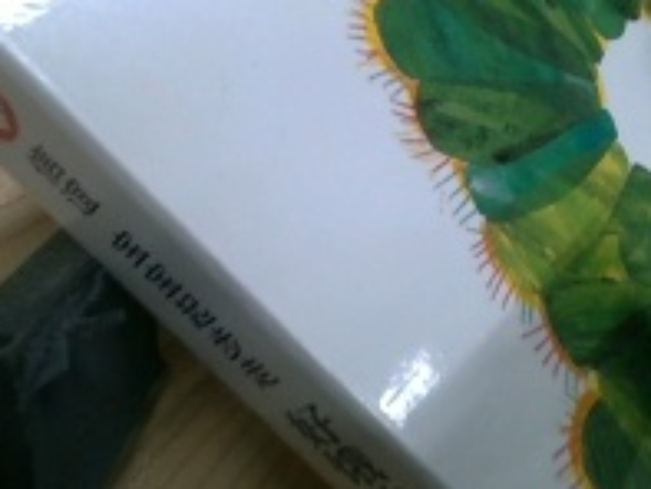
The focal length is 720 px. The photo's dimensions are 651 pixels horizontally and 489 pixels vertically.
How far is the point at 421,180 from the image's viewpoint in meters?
0.08

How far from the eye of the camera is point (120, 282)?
0.08 m

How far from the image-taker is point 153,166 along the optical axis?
0.07 metres

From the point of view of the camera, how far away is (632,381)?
0.09m

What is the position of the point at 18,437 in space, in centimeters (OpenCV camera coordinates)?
(-2.6, 1.6, 6.2)

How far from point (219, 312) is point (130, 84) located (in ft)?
0.08

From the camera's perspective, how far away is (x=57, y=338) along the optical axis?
6.7cm

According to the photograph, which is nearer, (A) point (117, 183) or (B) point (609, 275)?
(A) point (117, 183)

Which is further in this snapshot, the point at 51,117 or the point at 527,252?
the point at 527,252

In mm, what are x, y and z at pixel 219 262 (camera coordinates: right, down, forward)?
(-10, 2, 67)

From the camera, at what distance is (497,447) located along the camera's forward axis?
3.05 inches

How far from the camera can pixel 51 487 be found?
0.217ft

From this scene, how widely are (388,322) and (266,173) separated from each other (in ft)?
0.07

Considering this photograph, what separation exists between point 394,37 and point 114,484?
0.222ft

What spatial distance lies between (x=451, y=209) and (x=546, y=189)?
0.054 ft

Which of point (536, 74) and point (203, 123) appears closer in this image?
point (203, 123)

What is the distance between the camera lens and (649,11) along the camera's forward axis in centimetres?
11.7

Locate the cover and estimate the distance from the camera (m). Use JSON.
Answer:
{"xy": [345, 147], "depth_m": 0.077}
